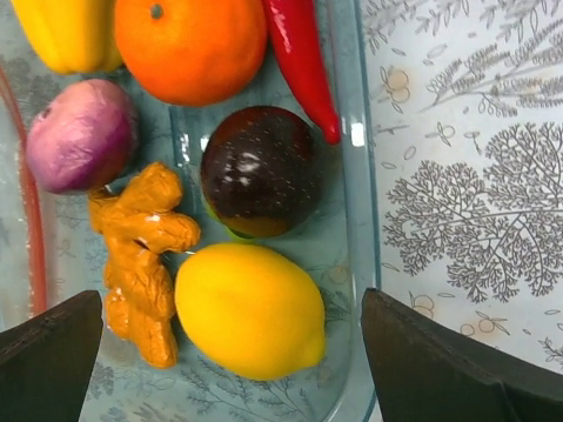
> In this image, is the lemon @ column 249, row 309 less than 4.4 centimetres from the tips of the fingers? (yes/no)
No
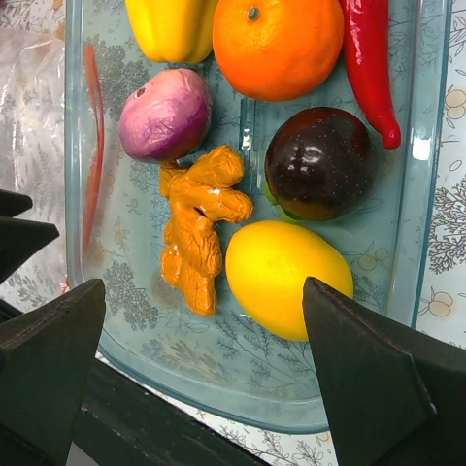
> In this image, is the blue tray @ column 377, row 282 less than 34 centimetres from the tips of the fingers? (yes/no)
Yes
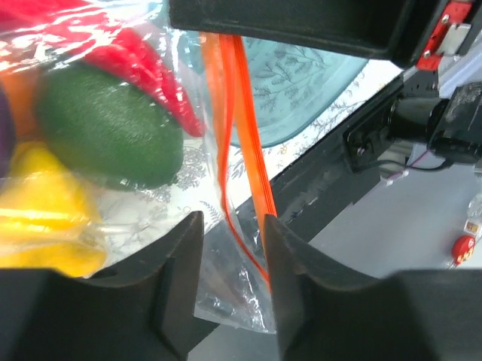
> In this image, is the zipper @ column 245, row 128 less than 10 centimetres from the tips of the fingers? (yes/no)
Yes
